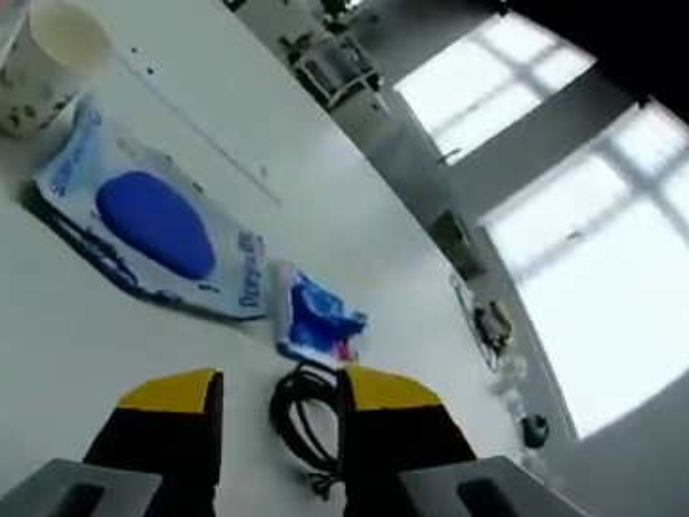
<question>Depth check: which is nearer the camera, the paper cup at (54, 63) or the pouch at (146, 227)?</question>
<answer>the paper cup</answer>
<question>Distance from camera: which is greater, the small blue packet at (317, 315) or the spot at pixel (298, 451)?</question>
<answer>the small blue packet at (317, 315)</answer>
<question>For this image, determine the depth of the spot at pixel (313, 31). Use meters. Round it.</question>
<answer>2.91 m</answer>
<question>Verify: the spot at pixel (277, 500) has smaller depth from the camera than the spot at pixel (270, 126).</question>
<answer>yes</answer>
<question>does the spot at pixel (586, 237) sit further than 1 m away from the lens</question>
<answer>yes</answer>
